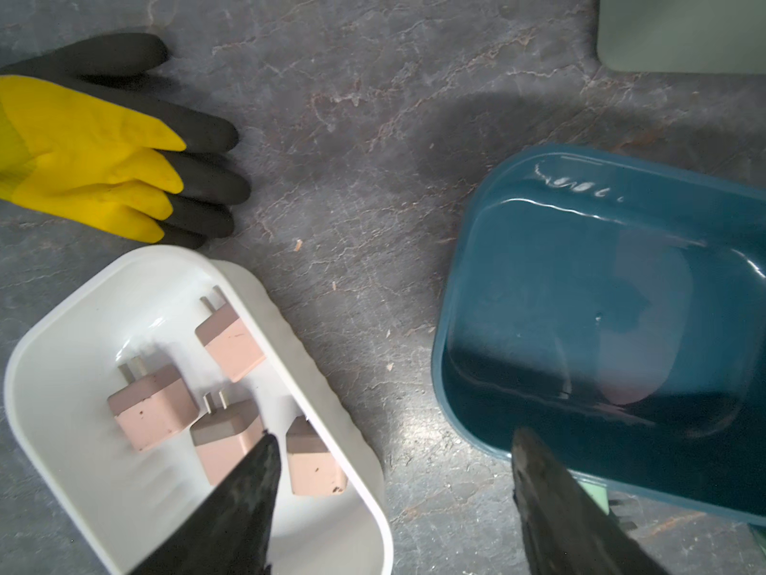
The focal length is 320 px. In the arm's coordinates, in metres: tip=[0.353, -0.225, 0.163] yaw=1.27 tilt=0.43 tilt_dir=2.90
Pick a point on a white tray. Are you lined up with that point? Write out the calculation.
White tray: at (129, 496)
Where the gripper would land: (394, 344)
Gap right in the image ≈ -0.183 m
Gap up in the image ≈ -0.093 m
Image right, in the arm's axes = (cos(yaw), sin(yaw)) = (cos(1.27), sin(1.27)) = (0.296, 0.955)
Image up, in the arm's axes = (-sin(yaw), cos(yaw)) = (-0.955, 0.296)
Move = gap right × image right + gap up × image up = -0.183 × (0.296, 0.955) + (-0.093) × (-0.955, 0.296) = (0.035, -0.202) m
New position = tip + move = (0.353, -0.225) + (0.035, -0.202) = (0.388, -0.427) m
Distance to move = √(0.035² + (-0.202)²) = 0.205 m
Lined up (within 0.02 m)? 0.205 ≥ 0.02, so no
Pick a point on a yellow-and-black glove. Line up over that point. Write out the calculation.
Yellow-and-black glove: at (75, 148)
Where the gripper would land: (394, 344)
Gap right in the image ≈ -0.221 m
Gap up in the image ≈ 0.132 m
Image right, in the arm's axes = (cos(yaw), sin(yaw)) = (cos(1.27), sin(1.27)) = (0.296, 0.955)
Image up, in the arm's axes = (-sin(yaw), cos(yaw)) = (-0.955, 0.296)
Move = gap right × image right + gap up × image up = -0.221 × (0.296, 0.955) + 0.132 × (-0.955, 0.296) = (-0.191, -0.172) m
New position = tip + move = (0.353, -0.225) + (-0.191, -0.172) = (0.162, -0.397) m
Distance to move = √((-0.191)² + (-0.172)²) = 0.257 m
Lined up already (within 0.02 m)? 0.257 ≥ 0.02, so no
